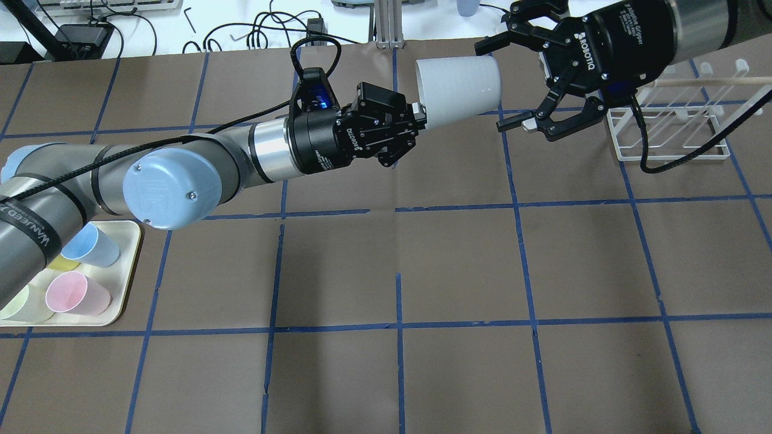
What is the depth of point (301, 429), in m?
0.72
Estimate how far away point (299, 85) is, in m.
0.54
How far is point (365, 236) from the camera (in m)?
0.86
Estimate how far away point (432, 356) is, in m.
0.76
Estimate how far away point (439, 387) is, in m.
0.74
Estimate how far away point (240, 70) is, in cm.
107.6
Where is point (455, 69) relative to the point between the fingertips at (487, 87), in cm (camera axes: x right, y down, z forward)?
-3.8, -1.3, -2.1
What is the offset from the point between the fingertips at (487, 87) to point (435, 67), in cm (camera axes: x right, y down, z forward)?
-5.8, -1.4, -2.1
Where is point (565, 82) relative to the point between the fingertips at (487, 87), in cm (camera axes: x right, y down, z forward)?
6.9, 0.7, -4.0
